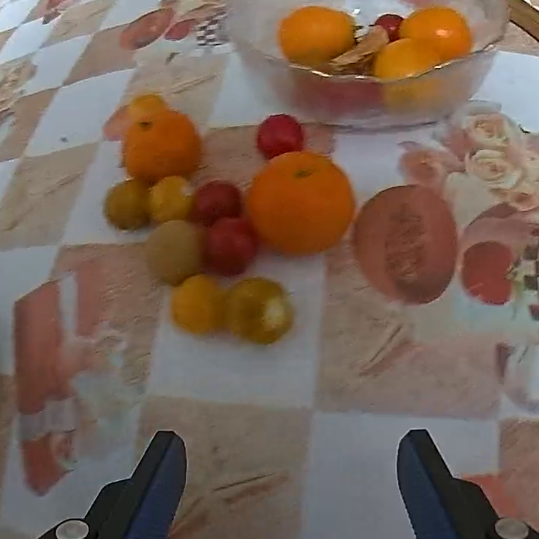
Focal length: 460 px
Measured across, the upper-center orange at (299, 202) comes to 4 cm.
